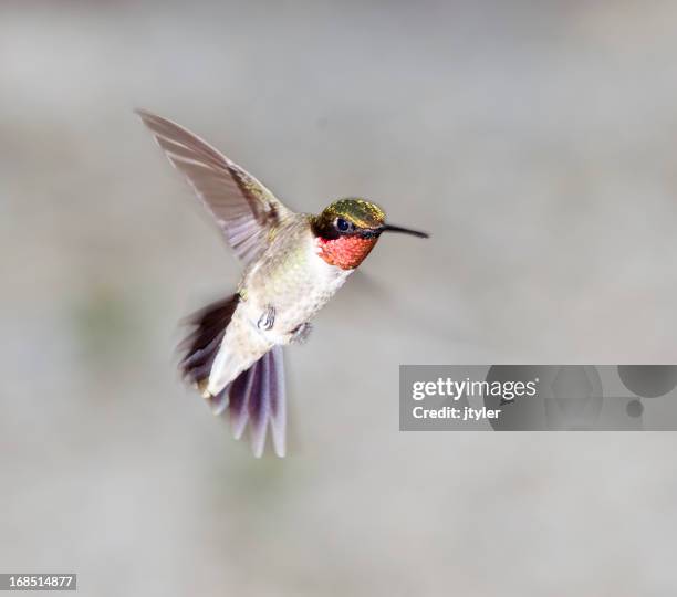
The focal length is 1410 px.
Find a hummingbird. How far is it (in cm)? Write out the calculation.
Pixel: (266, 282)
Edges: (259, 182), (259, 454)
Apparent size = 454 - 182 = 272 px
True size ≈ 7.3 cm
Depth = focal length * true size / apparent size = 1410 * 7.3 / 272 = 37.8 cm
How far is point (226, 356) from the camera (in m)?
0.382
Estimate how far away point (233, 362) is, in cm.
38.2
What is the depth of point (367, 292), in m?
0.367
